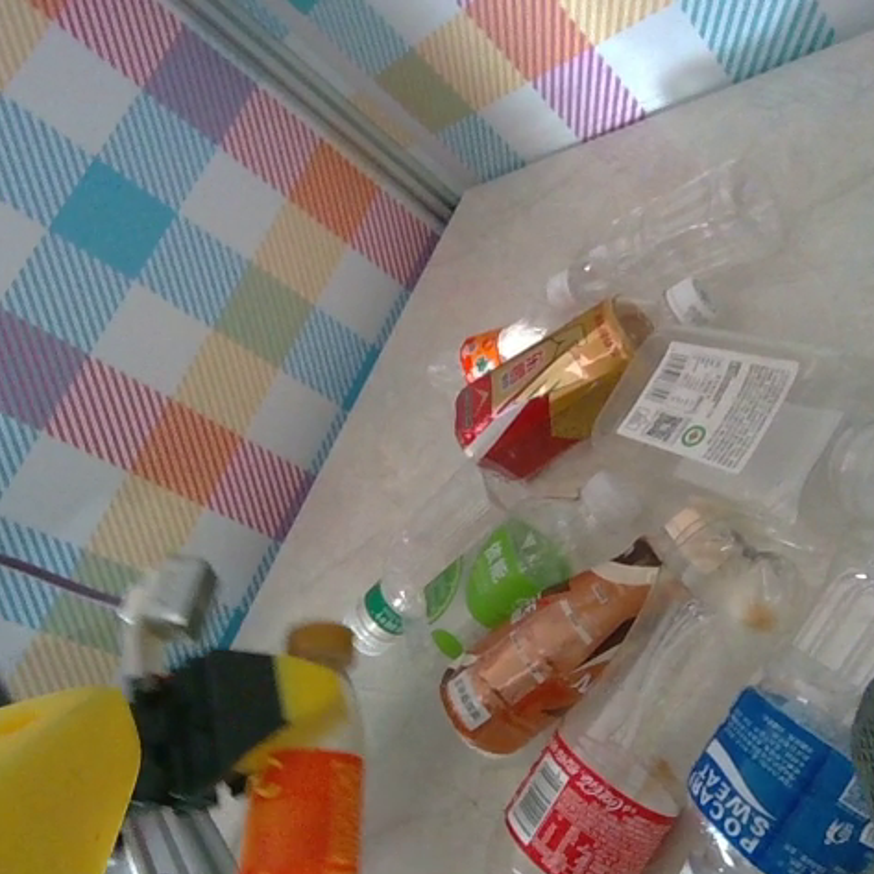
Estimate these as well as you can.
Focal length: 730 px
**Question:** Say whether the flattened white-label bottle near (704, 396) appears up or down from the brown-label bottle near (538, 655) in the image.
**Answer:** up

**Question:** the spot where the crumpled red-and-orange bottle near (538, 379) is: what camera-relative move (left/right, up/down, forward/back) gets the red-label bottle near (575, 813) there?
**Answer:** left 0.1 in; up 7.5 in; forward 6.4 in

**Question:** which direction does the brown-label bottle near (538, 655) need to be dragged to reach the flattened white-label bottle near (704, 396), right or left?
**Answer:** right

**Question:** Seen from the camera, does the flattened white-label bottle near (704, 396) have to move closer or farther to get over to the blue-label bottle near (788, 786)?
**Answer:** closer

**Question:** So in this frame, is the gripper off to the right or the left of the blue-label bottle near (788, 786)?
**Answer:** left

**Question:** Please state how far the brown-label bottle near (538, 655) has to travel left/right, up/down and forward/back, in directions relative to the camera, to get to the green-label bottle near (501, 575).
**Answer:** left 0.7 in; up 1.2 in; forward 2.0 in

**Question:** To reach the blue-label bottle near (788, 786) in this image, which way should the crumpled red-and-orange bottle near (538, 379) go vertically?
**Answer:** down

